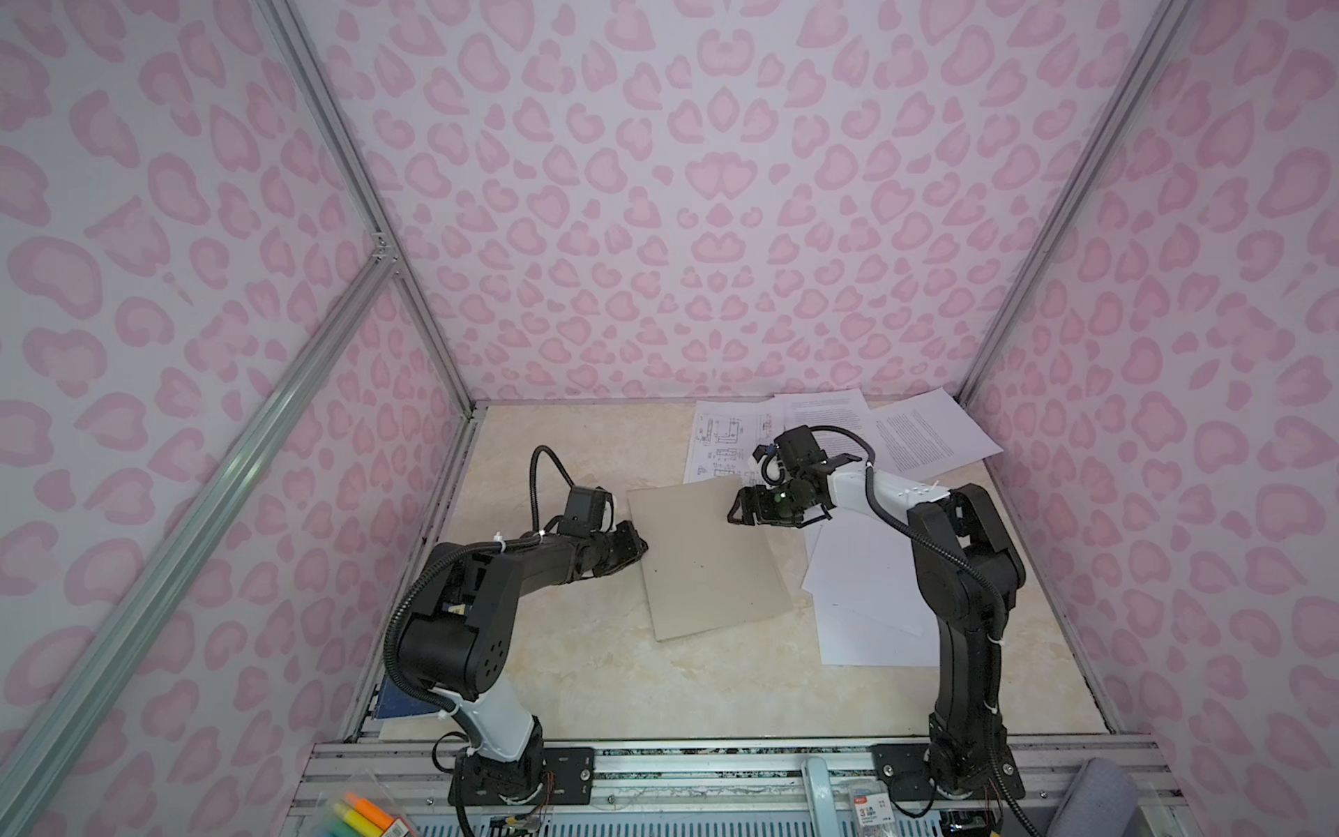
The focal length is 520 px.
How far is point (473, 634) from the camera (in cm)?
48.0
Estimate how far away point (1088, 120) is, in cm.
81.8
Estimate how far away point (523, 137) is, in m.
0.84
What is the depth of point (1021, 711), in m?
0.81
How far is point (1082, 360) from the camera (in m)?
0.91
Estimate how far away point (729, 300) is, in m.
1.07
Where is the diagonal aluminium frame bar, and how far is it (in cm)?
(158, 572), 53.3 cm
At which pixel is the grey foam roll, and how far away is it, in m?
(1103, 796), 0.700 m
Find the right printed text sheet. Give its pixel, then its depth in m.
(929, 434), 1.170 m
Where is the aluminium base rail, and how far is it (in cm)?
(667, 786), 74.0 cm
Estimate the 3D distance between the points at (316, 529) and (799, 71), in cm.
100.6
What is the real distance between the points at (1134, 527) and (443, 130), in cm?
125.5
